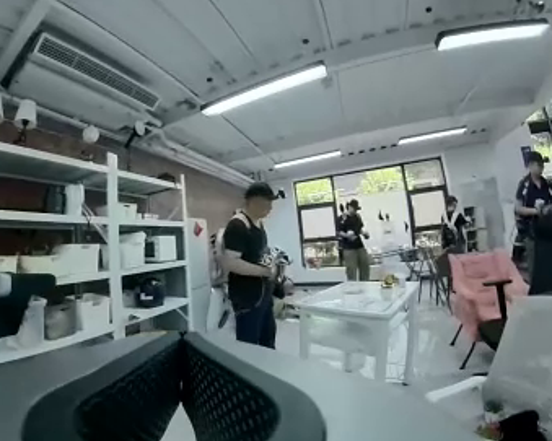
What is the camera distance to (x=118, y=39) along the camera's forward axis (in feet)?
4.202

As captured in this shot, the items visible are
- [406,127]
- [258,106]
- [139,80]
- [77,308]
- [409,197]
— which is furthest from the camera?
[409,197]

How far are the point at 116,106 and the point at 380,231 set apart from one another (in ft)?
17.775

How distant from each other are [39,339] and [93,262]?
67.2cm

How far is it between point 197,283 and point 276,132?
8.940 feet

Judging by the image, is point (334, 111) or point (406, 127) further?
point (406, 127)

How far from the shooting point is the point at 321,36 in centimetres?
204.4

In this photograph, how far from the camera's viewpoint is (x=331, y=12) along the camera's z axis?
175.5cm

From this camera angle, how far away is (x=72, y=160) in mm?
1327

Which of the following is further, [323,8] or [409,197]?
[409,197]

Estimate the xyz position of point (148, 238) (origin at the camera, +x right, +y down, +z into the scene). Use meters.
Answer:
(-1.252, 0.192, 2.245)

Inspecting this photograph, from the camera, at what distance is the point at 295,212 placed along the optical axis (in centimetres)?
616.5

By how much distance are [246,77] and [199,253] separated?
2.104 meters

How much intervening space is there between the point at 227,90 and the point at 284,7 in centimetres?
115.4

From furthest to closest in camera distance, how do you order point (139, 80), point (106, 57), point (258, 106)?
point (258, 106)
point (139, 80)
point (106, 57)

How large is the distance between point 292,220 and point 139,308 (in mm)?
4559

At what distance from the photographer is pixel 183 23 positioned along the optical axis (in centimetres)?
152.9

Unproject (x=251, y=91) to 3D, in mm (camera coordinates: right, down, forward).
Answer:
(-167, -1166, 2122)

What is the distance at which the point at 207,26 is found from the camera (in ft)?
5.379

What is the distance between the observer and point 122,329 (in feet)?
5.349

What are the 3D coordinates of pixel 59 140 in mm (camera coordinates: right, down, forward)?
(-2046, -808, 1708)

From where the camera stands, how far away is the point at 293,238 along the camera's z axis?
6.173 m

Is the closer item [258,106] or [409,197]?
[258,106]
